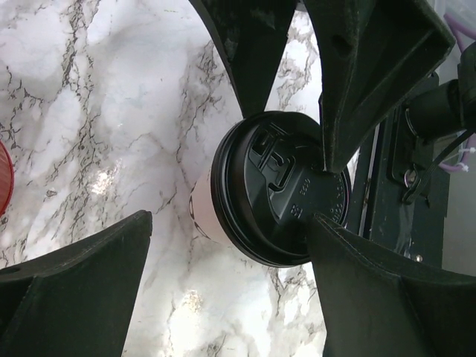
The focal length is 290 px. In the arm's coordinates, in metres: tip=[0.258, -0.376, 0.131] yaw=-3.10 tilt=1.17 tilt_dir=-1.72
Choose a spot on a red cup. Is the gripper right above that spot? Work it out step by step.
Red cup: at (7, 174)
Going straight down, the gripper lands at: (227, 218)
Gap right in the picture ≈ -0.125 m
Gap up in the picture ≈ 0.036 m
Picture right, in the arm's axes = (cos(yaw), sin(yaw)) = (cos(-3.10), sin(-3.10)) = (-0.999, -0.042)
Picture up, in the arm's axes = (-sin(yaw), cos(yaw)) = (0.042, -0.999)
Move = gap right × picture right + gap up × picture up = -0.125 × (-0.999, -0.042) + 0.036 × (0.042, -0.999) = (0.126, -0.031) m
Target = tip + move = (0.258, -0.376) + (0.126, -0.031) = (0.384, -0.407) m
Distance to move = √(0.126² + (-0.031)²) = 0.130 m
Lined up (within 0.02 m)? 0.130 ≥ 0.02, so no
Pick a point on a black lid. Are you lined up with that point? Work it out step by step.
Black lid: at (270, 180)
Going straight down, the gripper lands at: (227, 218)
Gap right in the picture ≈ 0.019 m
Gap up in the picture ≈ 0.019 m
Picture right, in the arm's axes = (cos(yaw), sin(yaw)) = (cos(-3.10), sin(-3.10)) = (-0.999, -0.042)
Picture up, in the arm's axes = (-sin(yaw), cos(yaw)) = (0.042, -0.999)
Move = gap right × picture right + gap up × picture up = 0.019 × (-0.999, -0.042) + 0.019 × (0.042, -0.999) = (-0.018, -0.020) m
Target = tip + move = (0.258, -0.376) + (-0.018, -0.020) = (0.240, -0.396) m
Distance to move = √((-0.018)² + (-0.020)²) = 0.027 m
Lined up (within 0.02 m)? 0.027 ≥ 0.02, so no
